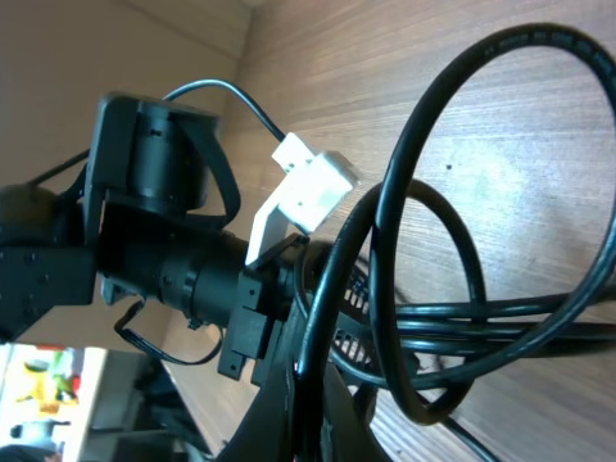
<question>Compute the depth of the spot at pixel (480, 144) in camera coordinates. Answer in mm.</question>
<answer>365</answer>
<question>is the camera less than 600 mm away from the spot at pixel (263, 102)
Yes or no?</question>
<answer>No</answer>
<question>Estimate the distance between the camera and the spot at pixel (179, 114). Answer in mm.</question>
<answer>233</answer>
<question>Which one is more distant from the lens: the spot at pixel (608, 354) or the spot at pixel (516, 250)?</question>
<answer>spot at pixel (516, 250)</answer>
